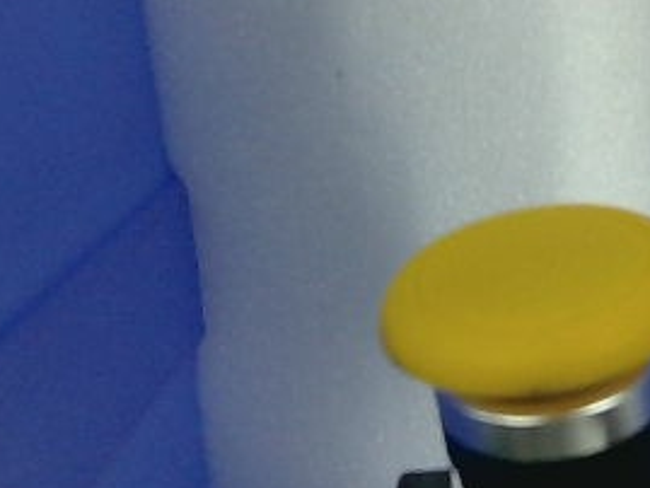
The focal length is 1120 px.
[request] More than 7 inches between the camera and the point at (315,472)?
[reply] Yes
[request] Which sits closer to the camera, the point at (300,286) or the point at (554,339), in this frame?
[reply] The point at (554,339)
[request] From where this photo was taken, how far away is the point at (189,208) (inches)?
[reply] 8.7 inches
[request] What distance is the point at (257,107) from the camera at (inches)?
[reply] 8.4 inches
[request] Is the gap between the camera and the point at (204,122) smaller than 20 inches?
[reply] Yes
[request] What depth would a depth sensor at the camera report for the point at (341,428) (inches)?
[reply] 9.0 inches
